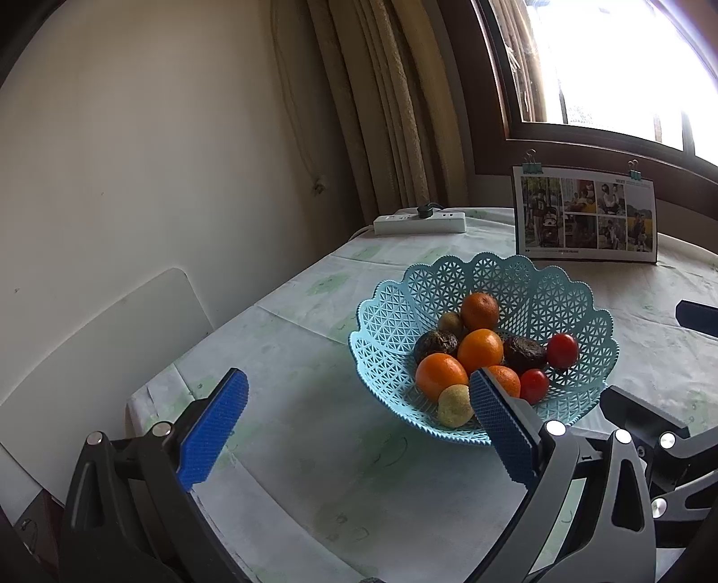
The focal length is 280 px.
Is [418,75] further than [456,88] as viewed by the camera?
No

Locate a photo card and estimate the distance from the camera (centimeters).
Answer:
(586, 215), 29.6 centimeters

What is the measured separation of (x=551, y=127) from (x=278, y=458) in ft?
3.437

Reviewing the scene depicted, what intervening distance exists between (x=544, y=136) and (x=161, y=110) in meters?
1.090

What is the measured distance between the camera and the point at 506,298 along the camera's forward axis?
256 mm

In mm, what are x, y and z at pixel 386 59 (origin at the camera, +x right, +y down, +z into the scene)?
(85, -661, 562)

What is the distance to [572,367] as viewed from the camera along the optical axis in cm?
15.9

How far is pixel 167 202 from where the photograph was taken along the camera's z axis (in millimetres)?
497

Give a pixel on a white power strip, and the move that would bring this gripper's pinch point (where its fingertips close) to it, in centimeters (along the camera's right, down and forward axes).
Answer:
(419,223), offset (12.3, -17.4, 38.3)

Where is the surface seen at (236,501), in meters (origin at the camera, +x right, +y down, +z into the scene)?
(-0.087, 0.151, 0.145)

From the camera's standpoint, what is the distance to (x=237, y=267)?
0.669 metres

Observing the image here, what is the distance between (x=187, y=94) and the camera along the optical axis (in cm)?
44.6

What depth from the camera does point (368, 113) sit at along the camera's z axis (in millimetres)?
708

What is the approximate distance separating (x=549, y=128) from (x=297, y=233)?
89.8 centimetres

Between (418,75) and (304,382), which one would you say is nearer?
(304,382)

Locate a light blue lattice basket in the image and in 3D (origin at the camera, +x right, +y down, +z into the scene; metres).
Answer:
(385, 314), at (0.027, 0.018, 0.253)

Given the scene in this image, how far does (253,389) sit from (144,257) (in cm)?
47.4

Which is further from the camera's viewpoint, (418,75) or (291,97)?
(291,97)

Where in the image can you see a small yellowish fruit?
(454, 406)

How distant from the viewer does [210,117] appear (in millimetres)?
513

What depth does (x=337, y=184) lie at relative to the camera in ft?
2.798
